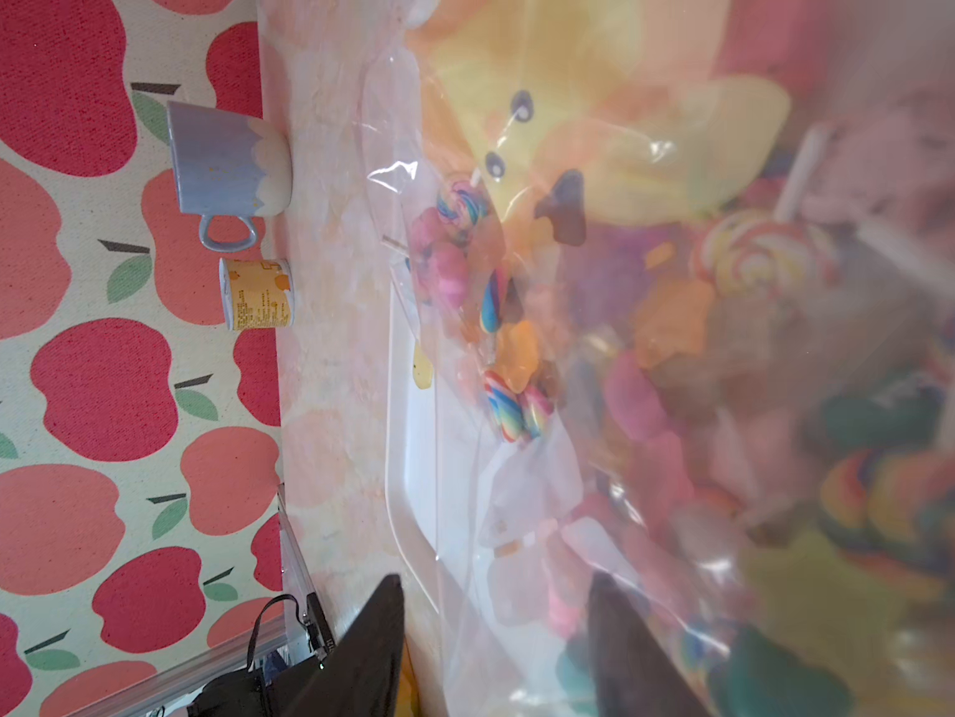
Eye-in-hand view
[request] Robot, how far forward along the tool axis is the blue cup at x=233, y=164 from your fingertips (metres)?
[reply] 0.349 metres more.
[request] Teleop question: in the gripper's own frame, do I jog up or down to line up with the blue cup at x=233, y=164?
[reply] Shift up.
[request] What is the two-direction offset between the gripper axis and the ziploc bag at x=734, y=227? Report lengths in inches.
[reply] It's 1.9 inches right and 2.9 inches up.
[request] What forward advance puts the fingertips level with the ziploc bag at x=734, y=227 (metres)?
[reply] Approx. 0.023 metres.
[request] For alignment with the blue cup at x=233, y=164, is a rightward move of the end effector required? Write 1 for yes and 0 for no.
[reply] 0
